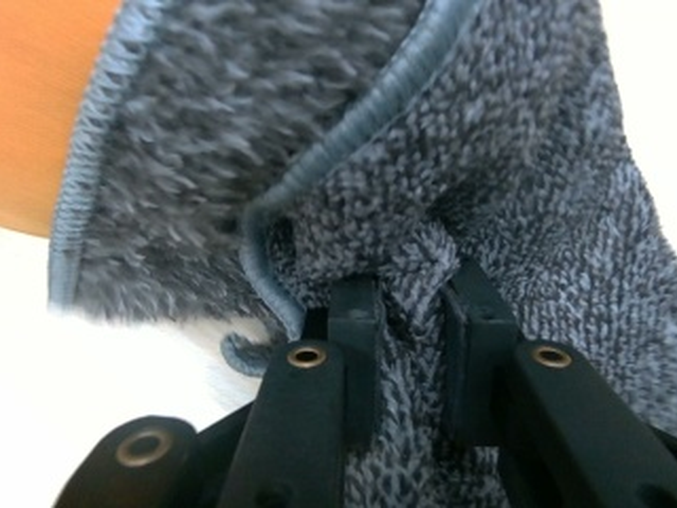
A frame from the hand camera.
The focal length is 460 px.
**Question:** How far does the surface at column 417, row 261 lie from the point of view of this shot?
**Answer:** About 87mm.

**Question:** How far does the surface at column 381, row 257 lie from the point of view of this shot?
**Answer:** About 86mm.

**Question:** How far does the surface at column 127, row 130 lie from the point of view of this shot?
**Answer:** About 70mm.

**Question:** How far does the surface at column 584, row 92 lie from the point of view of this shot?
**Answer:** About 86mm.

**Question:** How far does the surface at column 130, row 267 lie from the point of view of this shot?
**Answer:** About 92mm.

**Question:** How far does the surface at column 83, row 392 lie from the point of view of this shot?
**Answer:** About 125mm.

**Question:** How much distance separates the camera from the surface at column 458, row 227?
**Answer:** About 96mm.

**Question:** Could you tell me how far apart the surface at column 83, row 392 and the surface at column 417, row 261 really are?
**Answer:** About 97mm.

